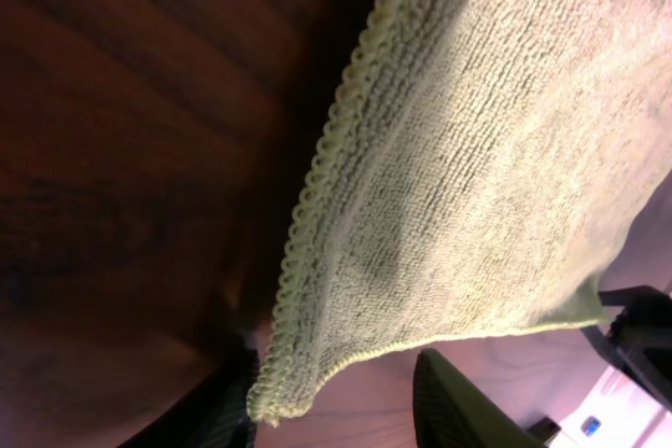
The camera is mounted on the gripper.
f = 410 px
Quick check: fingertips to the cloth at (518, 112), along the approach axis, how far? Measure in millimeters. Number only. 41
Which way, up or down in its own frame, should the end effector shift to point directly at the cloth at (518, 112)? up
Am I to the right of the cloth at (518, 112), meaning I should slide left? no
